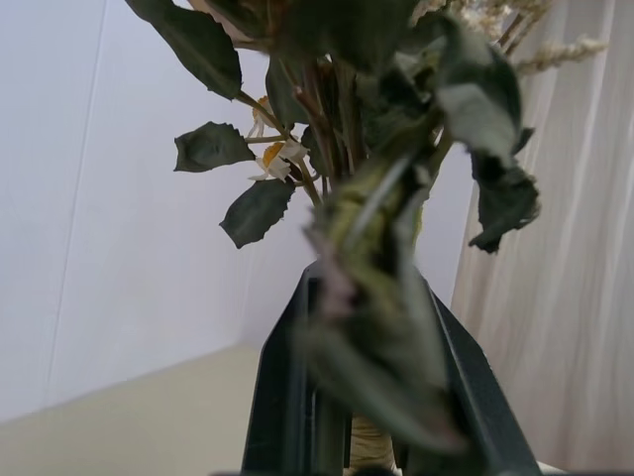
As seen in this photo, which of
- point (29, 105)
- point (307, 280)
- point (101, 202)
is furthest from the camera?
point (101, 202)

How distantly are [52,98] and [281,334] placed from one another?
0.522 meters

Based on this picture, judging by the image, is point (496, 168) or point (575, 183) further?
point (575, 183)

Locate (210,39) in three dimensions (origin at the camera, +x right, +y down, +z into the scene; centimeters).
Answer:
(-2.8, -5.2, 10.0)

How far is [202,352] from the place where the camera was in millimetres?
763

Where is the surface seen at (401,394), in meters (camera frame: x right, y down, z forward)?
(0.015, 0.027, 0.068)

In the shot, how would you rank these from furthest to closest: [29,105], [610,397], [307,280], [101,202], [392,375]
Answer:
[610,397]
[101,202]
[29,105]
[307,280]
[392,375]

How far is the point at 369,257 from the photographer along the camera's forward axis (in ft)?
0.254

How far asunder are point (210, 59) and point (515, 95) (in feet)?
0.246

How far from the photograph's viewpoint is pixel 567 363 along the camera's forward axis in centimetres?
111.5

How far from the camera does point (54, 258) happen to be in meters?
0.487

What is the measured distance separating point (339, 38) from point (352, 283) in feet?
0.160

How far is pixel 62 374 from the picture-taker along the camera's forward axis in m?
0.517

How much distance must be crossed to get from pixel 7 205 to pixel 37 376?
221mm

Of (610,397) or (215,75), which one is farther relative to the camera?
(610,397)

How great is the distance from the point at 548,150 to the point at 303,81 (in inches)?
51.17

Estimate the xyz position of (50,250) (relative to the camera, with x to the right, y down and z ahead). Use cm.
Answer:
(-33.5, 1.3, 47.9)

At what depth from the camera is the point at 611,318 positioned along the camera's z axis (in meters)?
1.047

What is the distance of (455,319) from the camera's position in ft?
0.262

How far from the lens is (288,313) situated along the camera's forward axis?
3.32 inches

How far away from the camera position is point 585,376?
1.083m

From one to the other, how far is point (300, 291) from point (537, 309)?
4.241 feet

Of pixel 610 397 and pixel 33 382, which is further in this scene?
pixel 610 397
